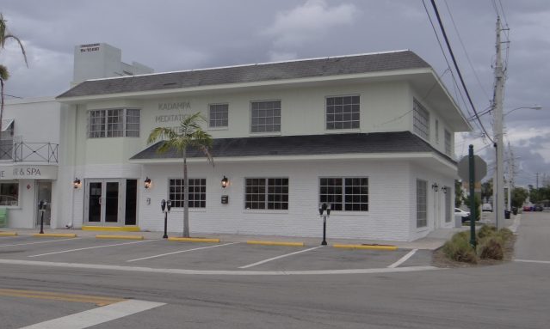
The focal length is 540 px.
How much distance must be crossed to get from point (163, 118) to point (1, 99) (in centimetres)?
857

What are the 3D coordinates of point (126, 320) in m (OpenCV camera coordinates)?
(-1.94, 2.05, 7.02)

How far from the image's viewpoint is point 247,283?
34.4 feet

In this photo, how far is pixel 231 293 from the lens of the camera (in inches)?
365

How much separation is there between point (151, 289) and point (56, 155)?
56.1 ft

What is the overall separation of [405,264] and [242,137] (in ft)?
33.9

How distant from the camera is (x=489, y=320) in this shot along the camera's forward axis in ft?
24.4

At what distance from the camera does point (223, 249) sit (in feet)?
54.5

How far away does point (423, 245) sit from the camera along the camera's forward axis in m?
18.0

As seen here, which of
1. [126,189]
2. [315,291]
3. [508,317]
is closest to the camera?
[508,317]

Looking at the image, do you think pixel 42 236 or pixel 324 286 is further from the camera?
pixel 42 236

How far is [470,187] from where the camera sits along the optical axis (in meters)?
14.6

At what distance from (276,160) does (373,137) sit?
3.68 m

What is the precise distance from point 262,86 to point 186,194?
203 inches

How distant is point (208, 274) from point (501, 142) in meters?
19.5

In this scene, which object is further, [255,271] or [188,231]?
[188,231]

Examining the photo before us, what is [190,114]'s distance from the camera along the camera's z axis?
23.0 m

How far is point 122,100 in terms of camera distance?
23.7 meters

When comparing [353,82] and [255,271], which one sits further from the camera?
[353,82]

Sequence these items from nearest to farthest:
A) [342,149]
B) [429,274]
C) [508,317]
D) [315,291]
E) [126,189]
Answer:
1. [508,317]
2. [315,291]
3. [429,274]
4. [342,149]
5. [126,189]

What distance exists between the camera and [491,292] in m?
9.81

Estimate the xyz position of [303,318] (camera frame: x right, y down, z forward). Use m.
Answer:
(0.39, 2.10, 7.33)

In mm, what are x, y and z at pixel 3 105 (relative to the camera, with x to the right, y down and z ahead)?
(-13109, -2872, 25992)
